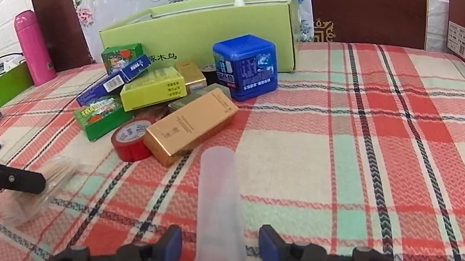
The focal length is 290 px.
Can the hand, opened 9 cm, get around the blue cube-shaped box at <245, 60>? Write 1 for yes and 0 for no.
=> 1
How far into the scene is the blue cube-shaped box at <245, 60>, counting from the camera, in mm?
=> 276 mm
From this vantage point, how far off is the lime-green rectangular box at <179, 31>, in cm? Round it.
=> 34 cm
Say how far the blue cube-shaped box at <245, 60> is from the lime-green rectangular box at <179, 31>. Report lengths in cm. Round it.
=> 12 cm
